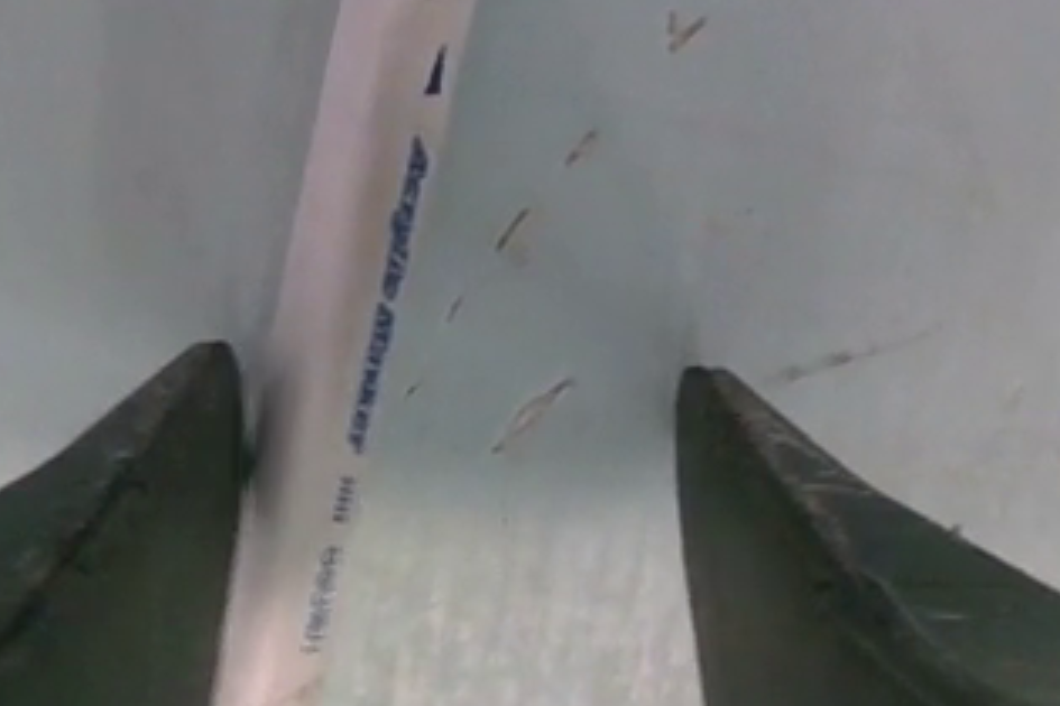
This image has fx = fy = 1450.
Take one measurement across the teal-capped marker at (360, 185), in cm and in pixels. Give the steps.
Physical span: about 1.2 cm
Endpoints: (305, 173), (423, 199)
Span in the image = sqrt((423 - 305)^2 + (199 - 173)^2) = 121 px
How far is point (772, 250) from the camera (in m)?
0.149
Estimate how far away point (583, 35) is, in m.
0.145
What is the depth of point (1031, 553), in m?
0.154
